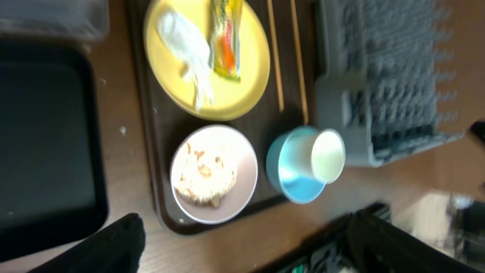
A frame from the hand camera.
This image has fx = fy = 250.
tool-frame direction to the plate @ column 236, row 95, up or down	Down
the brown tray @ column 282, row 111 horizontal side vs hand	Right
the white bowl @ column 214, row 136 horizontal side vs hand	Left
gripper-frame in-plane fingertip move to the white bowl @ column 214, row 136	3.8 cm left, then 6.8 cm down
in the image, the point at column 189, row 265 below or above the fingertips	Below
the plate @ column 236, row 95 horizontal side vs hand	Left
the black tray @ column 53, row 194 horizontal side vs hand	Left
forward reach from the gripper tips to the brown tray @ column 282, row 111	33.1 cm
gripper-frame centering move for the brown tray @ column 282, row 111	6.5 cm right, then 7.5 cm down
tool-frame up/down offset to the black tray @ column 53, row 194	9.3 cm down
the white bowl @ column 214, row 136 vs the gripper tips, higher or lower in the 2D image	Higher
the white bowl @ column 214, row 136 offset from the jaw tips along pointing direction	21.8 cm
